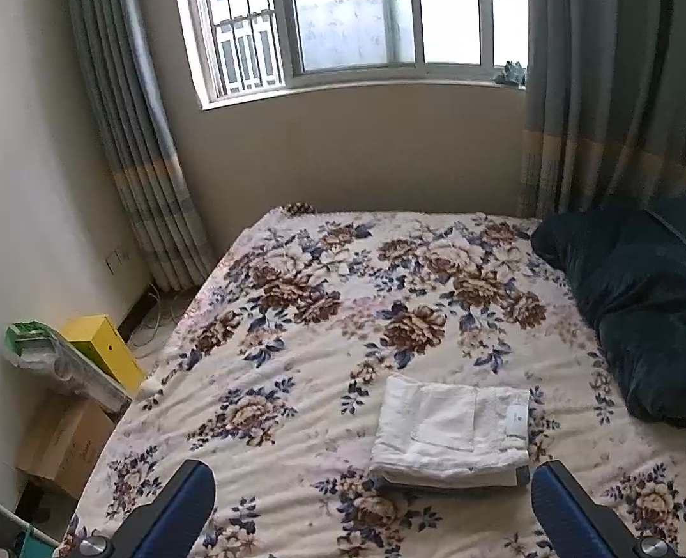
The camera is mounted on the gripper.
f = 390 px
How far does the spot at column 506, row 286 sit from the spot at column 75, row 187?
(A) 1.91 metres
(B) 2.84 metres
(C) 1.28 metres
(A) 1.91 metres
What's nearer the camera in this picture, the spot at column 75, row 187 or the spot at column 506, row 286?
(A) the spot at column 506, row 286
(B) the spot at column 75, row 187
(A) the spot at column 506, row 286
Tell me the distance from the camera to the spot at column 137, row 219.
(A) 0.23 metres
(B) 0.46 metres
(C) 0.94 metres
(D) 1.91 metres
(D) 1.91 metres
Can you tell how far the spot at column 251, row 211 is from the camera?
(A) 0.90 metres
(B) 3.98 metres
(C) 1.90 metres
(C) 1.90 metres
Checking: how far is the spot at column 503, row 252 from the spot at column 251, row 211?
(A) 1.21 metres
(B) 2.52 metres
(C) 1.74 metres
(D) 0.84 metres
(A) 1.21 metres
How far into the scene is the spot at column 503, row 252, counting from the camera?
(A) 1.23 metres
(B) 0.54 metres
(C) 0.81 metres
(A) 1.23 metres
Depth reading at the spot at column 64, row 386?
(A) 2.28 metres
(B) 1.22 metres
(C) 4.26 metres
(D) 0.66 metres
(B) 1.22 metres
